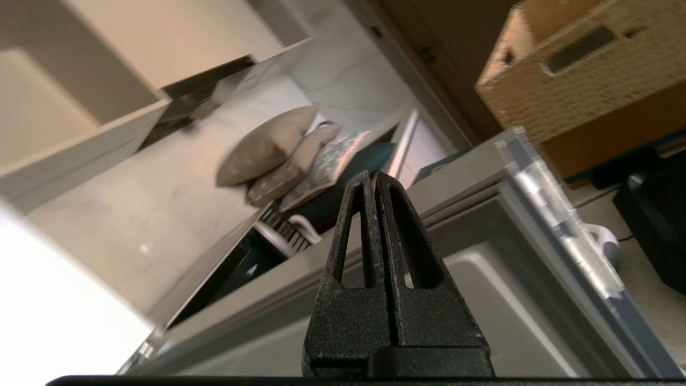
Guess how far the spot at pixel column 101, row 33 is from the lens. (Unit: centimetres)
118.7 cm
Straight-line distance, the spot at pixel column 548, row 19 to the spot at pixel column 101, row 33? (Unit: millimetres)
1354 mm
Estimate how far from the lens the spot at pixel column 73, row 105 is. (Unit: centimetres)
138.9 cm
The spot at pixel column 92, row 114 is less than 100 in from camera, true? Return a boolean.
True
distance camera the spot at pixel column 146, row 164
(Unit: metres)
1.559 m
